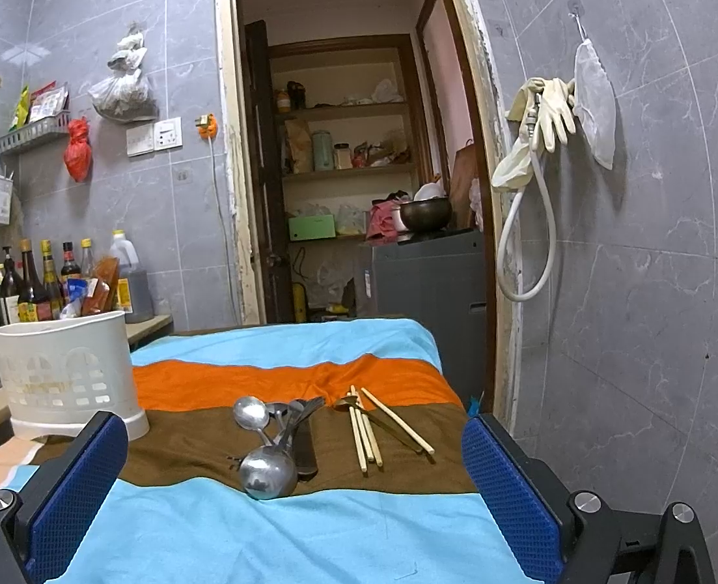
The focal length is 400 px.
lens-to-surface at 380,453 distance:
31.4 cm
foreground pick, the surface at 329,27 vs the surface at 467,304:
the surface at 467,304
depth of the surface at 32,79:
87.4 cm
the surface at 480,528 z distance from camera:
21.5 cm
the surface at 189,256 z-depth:
101.3 cm
the surface at 92,534 camera depth:
18.8 cm
